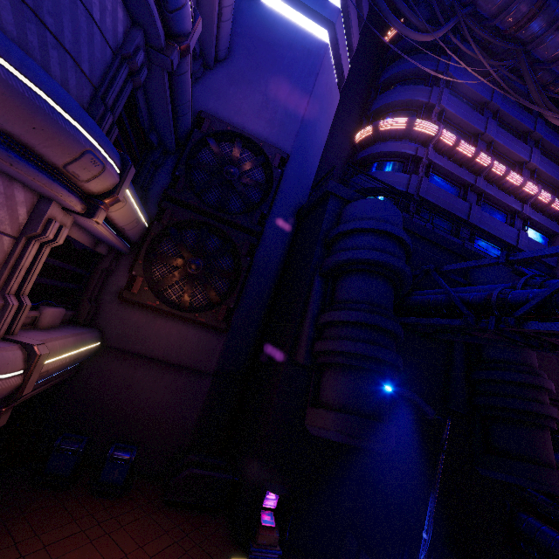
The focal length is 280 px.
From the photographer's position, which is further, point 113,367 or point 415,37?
point 415,37

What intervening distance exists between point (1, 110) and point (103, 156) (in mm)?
1710

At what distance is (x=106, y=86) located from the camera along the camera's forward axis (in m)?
6.46

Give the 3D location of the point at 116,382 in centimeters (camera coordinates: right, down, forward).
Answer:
(-616, 388, 1057)

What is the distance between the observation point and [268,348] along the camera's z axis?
41.6 feet

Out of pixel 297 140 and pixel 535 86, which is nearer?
pixel 297 140

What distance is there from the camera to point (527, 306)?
6746 mm

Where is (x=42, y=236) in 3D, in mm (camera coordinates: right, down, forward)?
(-4955, -903, 5840)

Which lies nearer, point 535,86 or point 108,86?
point 108,86

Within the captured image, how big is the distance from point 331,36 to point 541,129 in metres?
20.6

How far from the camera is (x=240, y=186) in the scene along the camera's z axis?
11953 millimetres

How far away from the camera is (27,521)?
720 cm

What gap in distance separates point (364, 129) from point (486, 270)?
47.8ft

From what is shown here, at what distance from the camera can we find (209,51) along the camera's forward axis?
12.1 metres

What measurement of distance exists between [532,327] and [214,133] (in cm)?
1262

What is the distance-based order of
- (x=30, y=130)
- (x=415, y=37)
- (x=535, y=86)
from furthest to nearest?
(x=535, y=86), (x=415, y=37), (x=30, y=130)

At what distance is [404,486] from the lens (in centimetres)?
1077

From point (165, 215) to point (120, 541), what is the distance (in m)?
10.1

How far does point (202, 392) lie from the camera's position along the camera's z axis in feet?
37.4

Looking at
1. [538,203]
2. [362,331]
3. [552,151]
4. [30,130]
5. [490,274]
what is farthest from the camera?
[552,151]

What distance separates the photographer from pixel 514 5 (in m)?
17.6

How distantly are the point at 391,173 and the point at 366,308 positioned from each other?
14663mm

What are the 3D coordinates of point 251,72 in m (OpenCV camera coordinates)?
(-1.37, -10.04, 13.52)
